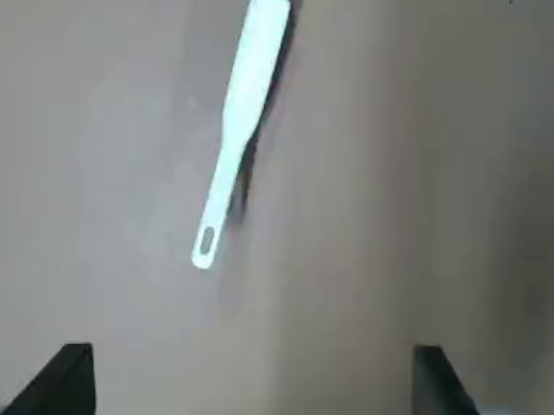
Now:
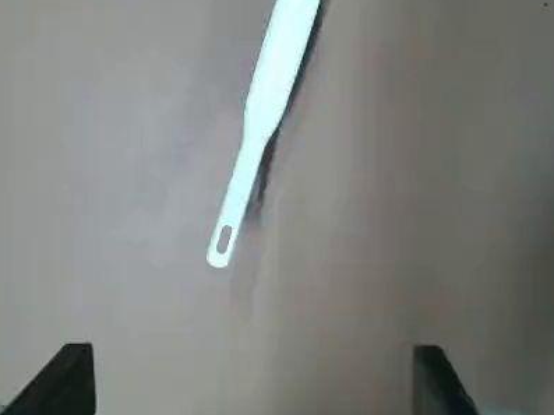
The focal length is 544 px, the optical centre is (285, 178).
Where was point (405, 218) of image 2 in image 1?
[386, 214]
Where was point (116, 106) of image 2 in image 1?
[100, 117]
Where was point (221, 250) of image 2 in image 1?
[204, 251]
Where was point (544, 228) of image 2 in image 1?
[524, 219]
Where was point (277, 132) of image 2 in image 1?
[255, 136]
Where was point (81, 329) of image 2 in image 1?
[75, 335]
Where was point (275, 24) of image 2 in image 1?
[248, 30]
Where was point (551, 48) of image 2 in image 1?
[519, 42]
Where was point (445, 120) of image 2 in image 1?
[420, 117]
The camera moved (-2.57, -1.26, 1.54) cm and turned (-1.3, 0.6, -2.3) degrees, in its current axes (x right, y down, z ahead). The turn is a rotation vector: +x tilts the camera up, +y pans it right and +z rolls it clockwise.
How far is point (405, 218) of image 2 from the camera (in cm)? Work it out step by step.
In image 1: (386, 214)
Lens distortion: small
With the camera's turn undone = (386, 214) rotated by (1.3, -0.6, 2.3) degrees = (379, 205)
Shift in x = 379 − 405 = -26 px
Pixels from centre = 379 − 285 = 94 px
Depth = (focal length × move right − pixels from centre × move ahead) ÷ shift = (544 × (-2.57) − 94 × 1.54) ÷ (-26) = (-1398.08 − 144.76) ÷ (-26) = -1542.84 ÷ (-26) = 59.3 cm
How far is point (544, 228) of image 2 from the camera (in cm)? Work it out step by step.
In image 1: (524, 219)
Lens distortion: small
With the camera's turn undone = (524, 219) rotated by (1.3, -0.6, 2.3) degrees = (515, 216)
Shift in x = 515 − 544 = -29 px
Pixels from centre = 515 − 285 = 230 px
Depth = (focal length × move right − pixels from centre × move ahead) ÷ shift = (544 × (-2.57) − 230 × 1.54) ÷ (-29) = (-1398.08 − 354.2) ÷ (-29) = -1752.28 ÷ (-29) = 60.4 cm
